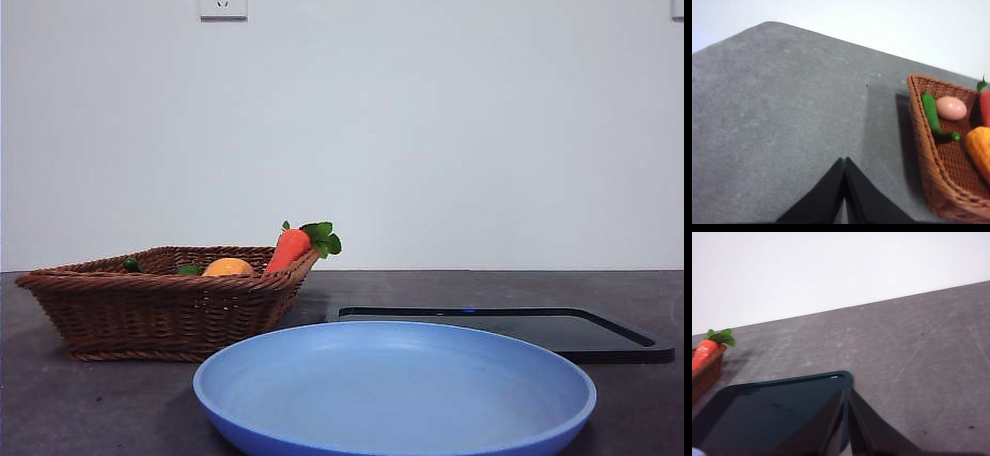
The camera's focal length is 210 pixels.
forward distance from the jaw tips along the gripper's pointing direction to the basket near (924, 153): 0.10m.
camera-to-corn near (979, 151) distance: 0.31m.
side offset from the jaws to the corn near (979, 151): Right: 0.19m.
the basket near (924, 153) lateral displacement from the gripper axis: Right: 0.09m.
